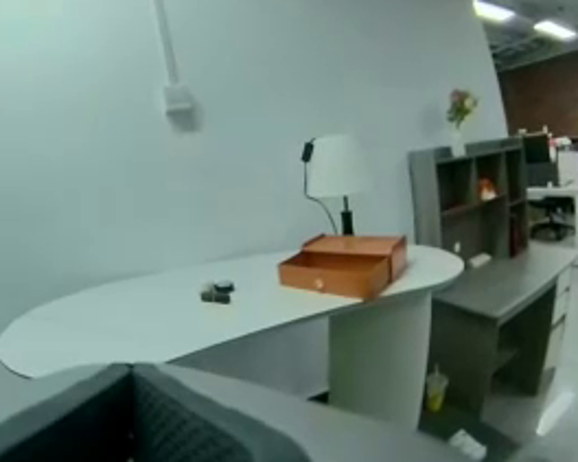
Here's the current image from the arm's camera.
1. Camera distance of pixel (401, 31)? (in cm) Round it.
152
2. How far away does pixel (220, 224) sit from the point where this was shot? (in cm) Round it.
114
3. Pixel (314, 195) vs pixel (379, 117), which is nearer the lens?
pixel (314, 195)
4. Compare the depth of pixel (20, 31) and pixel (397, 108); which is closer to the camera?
pixel (20, 31)
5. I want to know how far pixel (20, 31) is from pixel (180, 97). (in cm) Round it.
62
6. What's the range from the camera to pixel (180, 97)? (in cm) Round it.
99
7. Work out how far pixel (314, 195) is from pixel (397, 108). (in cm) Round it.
77
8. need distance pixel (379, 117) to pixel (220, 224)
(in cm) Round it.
84
